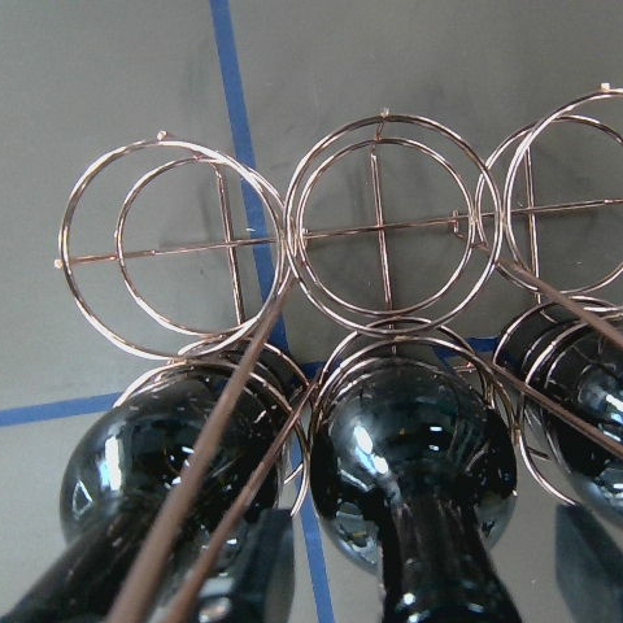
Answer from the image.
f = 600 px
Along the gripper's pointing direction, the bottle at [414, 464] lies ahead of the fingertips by 2 cm.
